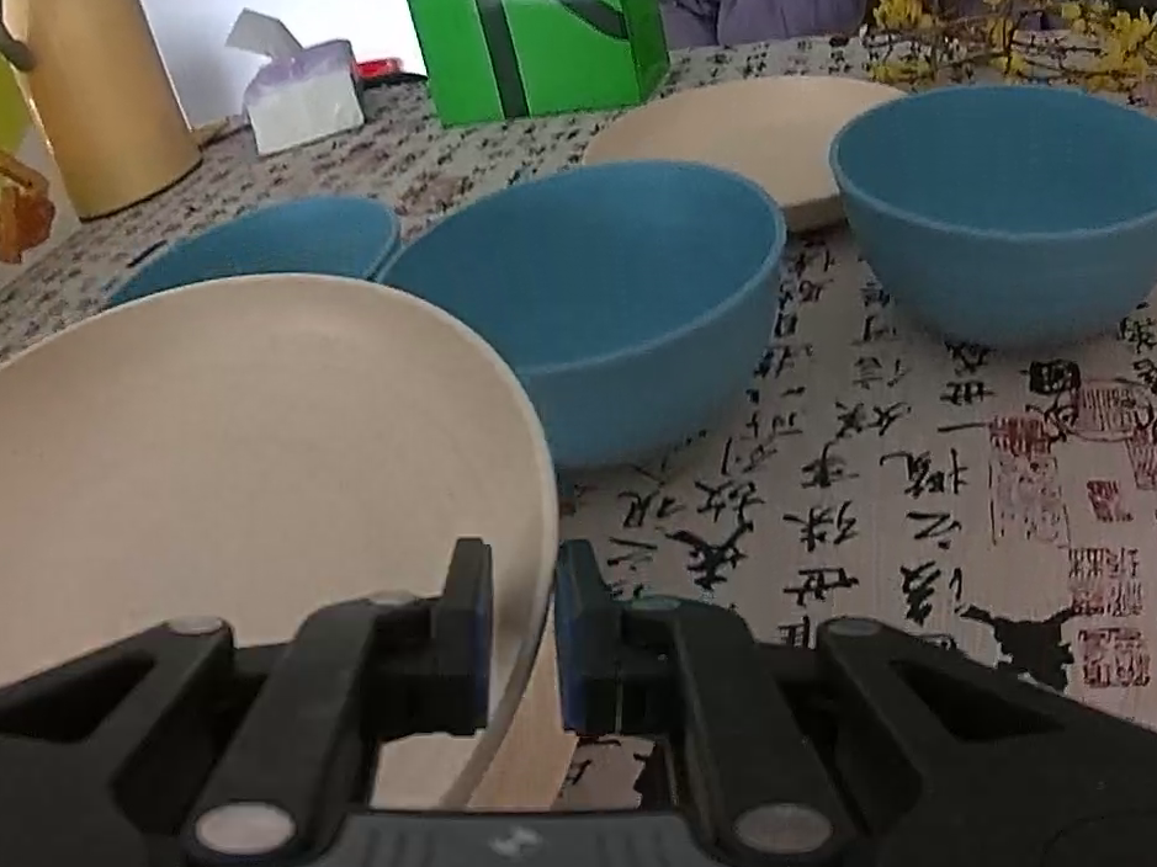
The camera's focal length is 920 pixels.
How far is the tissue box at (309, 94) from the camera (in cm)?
84.9
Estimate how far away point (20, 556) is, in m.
0.21
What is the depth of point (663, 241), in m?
0.38
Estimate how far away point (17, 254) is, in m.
0.73
